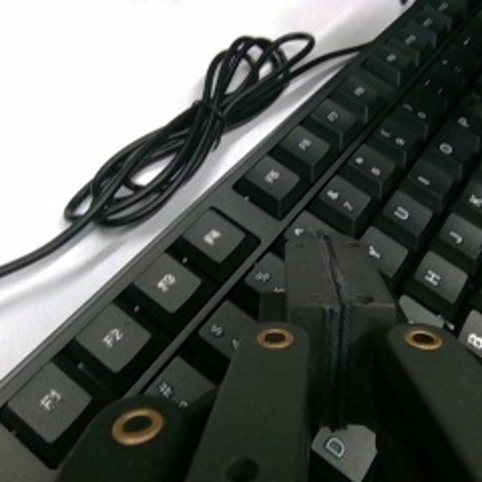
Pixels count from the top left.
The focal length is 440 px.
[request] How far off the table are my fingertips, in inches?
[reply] I'd estimate 1.2 in.
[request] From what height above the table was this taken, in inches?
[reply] The camera is at 5.1 in.
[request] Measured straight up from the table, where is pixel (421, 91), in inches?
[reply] It's 0.8 in up.
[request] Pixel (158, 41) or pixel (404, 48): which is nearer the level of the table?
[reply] Pixel (158, 41) is lower.
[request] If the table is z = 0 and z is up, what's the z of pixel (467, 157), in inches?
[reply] It's 0.8 in up.
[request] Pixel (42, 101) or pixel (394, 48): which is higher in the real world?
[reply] It's pixel (394, 48).
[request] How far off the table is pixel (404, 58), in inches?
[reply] It's 0.9 in up.
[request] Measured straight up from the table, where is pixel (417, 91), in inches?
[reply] It's 0.8 in up.
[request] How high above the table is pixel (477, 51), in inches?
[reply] Its height is 0.8 in.
